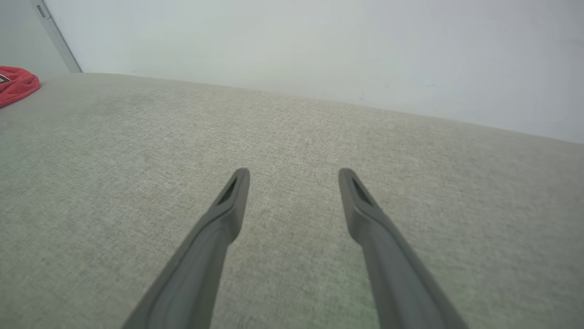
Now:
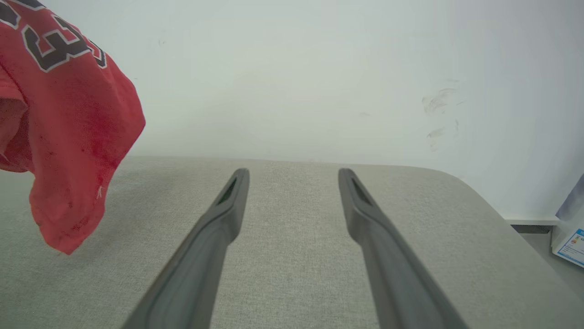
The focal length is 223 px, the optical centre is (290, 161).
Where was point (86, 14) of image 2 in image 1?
out of view
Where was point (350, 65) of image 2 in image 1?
out of view
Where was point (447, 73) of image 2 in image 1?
out of view
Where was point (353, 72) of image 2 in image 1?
out of view
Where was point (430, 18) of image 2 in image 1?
out of view
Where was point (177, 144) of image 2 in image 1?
[231, 72]
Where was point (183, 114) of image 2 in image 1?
[242, 24]
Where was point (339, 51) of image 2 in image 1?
out of view
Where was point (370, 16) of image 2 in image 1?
out of view
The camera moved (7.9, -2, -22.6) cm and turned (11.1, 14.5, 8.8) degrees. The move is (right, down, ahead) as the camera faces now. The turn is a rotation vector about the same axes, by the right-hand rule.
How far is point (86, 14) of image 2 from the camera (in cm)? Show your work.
In image 1: out of view, so can't triangulate
Depth ~ 56.2 cm
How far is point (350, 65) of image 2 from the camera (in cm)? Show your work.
In image 1: out of view, so can't triangulate
Depth ~ 57.1 cm
